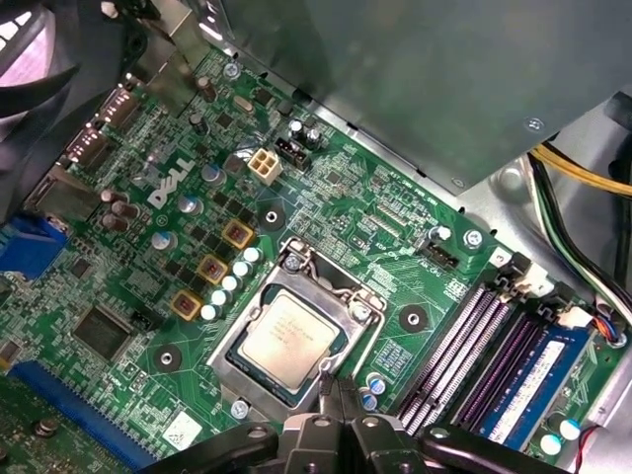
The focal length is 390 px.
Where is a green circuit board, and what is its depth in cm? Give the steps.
Position in the image: (354, 207)
Edge pixels: (130, 436), (340, 132)
Size in the image = √((340 - 130)² + (436 - 132)²) = 369 px
Actual size ≈ 16.0 cm
Distance = focal length × actual size / size in the image = 390 × 16.0 / 369 = 16.9 cm
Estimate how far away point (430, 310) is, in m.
0.168
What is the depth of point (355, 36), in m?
0.125
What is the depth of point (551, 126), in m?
0.104
